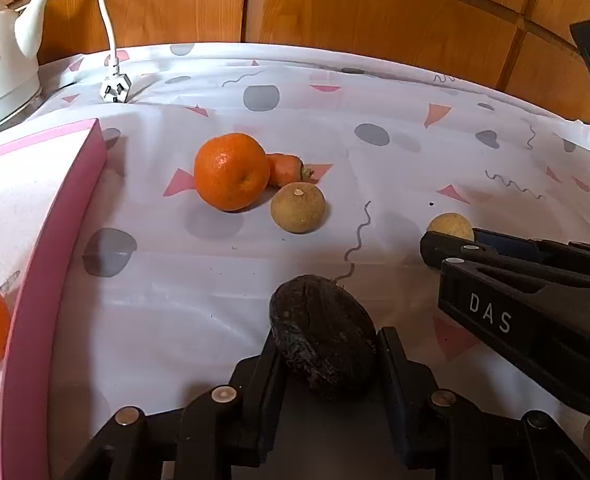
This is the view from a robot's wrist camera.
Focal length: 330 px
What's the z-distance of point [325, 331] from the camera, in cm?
9.7 centimeters.
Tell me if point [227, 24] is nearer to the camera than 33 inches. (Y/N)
Y.
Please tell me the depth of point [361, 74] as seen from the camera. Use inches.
14.8 inches.
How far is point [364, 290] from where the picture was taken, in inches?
5.7 inches.
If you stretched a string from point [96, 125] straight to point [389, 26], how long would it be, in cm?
36.6 centimeters.
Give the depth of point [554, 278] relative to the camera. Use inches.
3.1 inches.
